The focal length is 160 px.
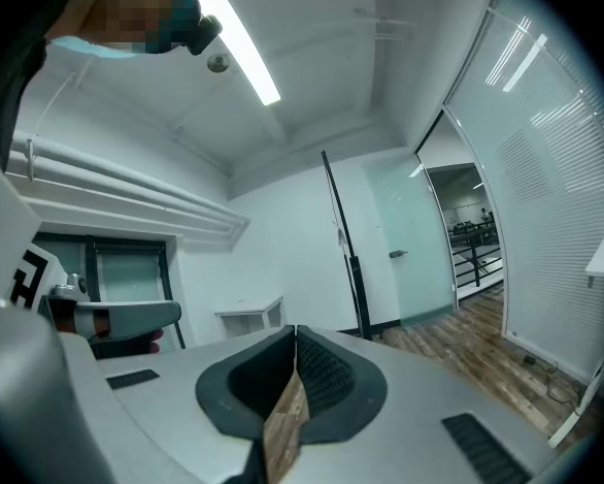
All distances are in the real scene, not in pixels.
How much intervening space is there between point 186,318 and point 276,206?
1.982m

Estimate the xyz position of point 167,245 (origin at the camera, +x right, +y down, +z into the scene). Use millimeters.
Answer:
(-1689, 22, 1582)

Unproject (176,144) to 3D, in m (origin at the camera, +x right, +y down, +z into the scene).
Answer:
(-1.752, -1.407, 1.643)

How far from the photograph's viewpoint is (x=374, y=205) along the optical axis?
201.6cm

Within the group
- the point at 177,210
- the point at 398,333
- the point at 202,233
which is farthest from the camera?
the point at 202,233

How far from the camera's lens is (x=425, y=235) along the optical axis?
5.901 ft

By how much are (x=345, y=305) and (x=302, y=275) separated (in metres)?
0.756

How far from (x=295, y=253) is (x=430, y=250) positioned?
1884 millimetres

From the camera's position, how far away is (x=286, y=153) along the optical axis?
2.501m

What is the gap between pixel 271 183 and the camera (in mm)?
2476

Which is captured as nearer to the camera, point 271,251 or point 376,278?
point 376,278

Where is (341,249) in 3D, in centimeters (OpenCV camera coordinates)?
(54.5, 9.7, 210.9)

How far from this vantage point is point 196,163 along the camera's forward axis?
201.2 centimetres

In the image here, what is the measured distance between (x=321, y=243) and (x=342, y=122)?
2121mm

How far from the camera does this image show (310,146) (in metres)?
2.403

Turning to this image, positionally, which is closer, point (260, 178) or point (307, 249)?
point (307, 249)

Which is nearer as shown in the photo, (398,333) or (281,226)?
(398,333)

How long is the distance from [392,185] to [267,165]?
6.629 ft

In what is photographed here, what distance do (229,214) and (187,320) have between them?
147.5 cm

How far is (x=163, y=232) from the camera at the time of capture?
141.7cm

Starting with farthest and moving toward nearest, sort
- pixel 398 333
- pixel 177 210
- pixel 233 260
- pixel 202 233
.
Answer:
pixel 233 260 → pixel 202 233 → pixel 398 333 → pixel 177 210

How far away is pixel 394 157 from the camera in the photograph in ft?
6.491

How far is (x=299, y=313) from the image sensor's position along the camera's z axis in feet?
7.200
